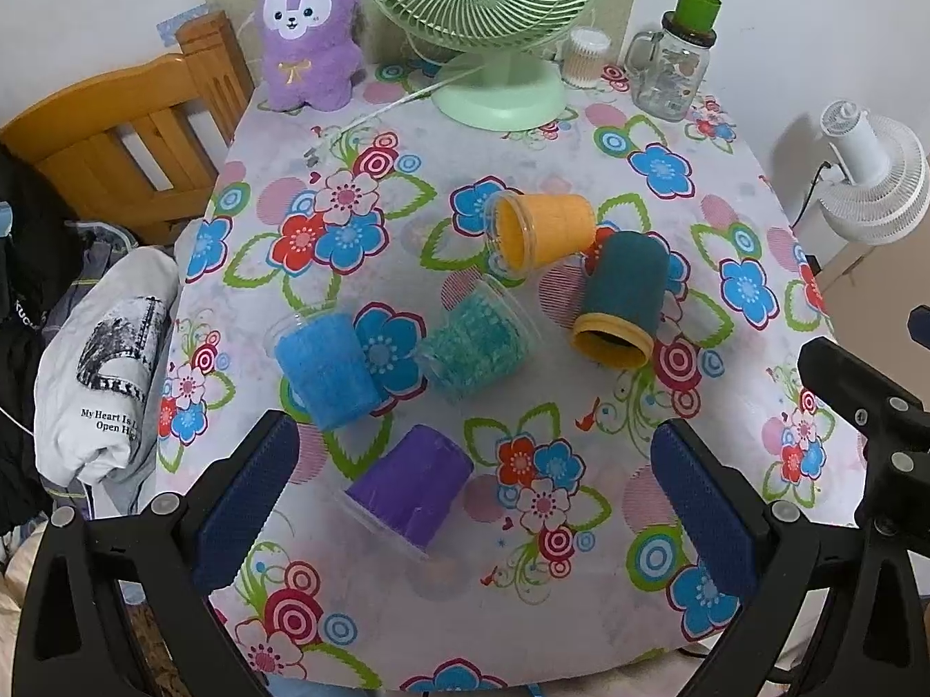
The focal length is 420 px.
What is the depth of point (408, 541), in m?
0.224
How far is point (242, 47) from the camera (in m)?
0.479
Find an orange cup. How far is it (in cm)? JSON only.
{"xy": [531, 230], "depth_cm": 32.7}
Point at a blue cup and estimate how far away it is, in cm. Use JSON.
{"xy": [324, 364], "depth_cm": 27.9}
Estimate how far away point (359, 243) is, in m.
0.398
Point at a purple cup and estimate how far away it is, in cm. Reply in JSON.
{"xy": [412, 486], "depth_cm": 24.2}
